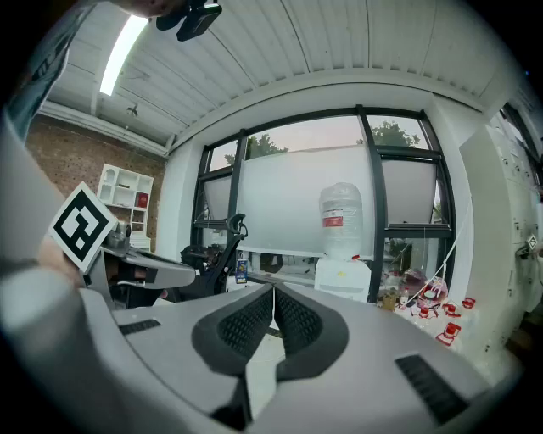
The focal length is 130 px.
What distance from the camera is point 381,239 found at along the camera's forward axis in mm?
956

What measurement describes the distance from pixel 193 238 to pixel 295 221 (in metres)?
1.829

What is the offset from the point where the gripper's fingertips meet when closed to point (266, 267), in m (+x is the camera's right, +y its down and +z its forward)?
(-0.073, 0.562, 1.438)

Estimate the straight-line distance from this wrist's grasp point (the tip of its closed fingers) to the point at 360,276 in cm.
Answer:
69.4

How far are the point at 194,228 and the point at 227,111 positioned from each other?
1981 mm

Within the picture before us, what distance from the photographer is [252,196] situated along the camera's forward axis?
164.9cm

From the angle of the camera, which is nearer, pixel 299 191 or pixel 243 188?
pixel 299 191

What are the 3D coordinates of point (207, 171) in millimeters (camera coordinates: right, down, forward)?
(-1224, -875, 2153)

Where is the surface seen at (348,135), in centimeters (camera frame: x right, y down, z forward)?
(88.3, -98.3, 122.3)

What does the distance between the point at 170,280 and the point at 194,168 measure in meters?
2.467

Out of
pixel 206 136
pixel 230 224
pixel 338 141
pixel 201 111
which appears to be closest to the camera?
pixel 230 224

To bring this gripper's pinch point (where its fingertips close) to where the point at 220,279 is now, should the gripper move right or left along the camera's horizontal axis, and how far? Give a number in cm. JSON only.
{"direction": "left", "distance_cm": 43.4}

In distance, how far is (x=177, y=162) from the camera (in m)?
2.044

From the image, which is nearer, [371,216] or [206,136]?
[371,216]

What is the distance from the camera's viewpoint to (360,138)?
1164 mm

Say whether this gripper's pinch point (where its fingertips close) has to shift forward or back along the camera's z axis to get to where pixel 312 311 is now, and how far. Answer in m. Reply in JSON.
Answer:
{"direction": "back", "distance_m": 0.043}

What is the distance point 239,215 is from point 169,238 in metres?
1.831

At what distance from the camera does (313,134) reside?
4.600 ft

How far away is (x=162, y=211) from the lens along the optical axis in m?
2.106

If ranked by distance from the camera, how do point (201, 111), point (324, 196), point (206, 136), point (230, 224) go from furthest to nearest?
point (206, 136) → point (201, 111) → point (230, 224) → point (324, 196)

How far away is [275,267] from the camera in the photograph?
58.73 inches

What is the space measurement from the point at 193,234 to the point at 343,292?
2324 millimetres

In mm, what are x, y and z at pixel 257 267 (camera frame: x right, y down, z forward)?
(-206, 642, 1608)

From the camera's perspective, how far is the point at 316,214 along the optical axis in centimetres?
129.9

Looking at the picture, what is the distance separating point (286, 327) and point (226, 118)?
2.241 m

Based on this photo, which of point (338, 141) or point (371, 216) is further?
point (338, 141)

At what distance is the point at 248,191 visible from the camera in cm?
168.7
